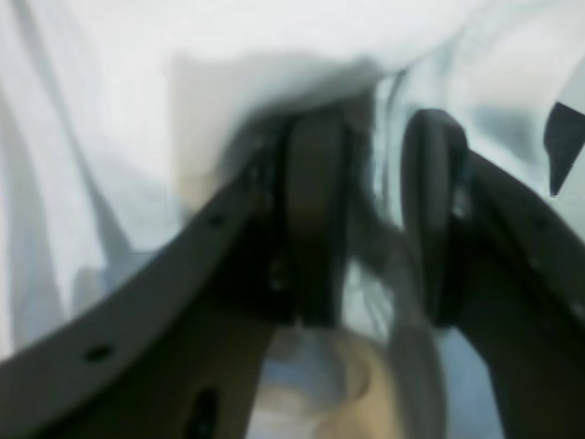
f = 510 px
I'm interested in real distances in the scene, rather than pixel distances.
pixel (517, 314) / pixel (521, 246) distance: 1.0 cm.
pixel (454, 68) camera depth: 10.8 cm.
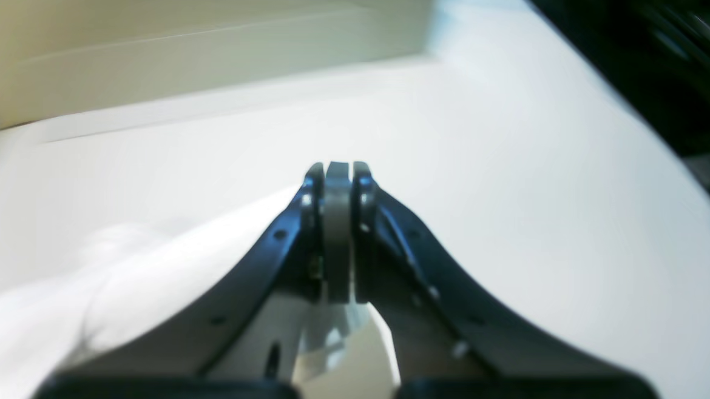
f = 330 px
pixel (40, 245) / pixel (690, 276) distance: 72.0 cm.
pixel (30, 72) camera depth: 45.9 cm.
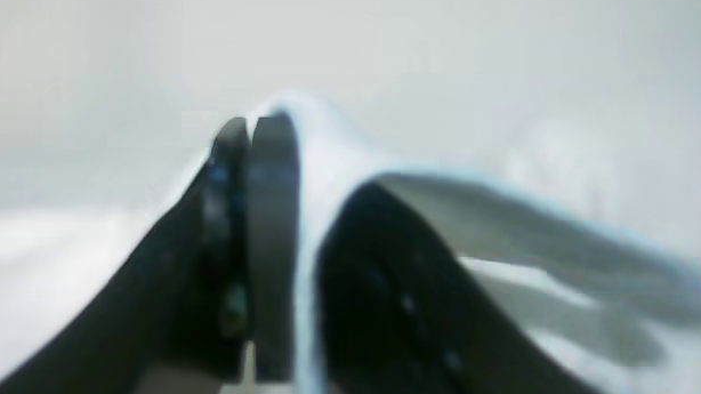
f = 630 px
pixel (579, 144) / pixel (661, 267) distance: 6.4 cm.
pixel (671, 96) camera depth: 27.6 cm.
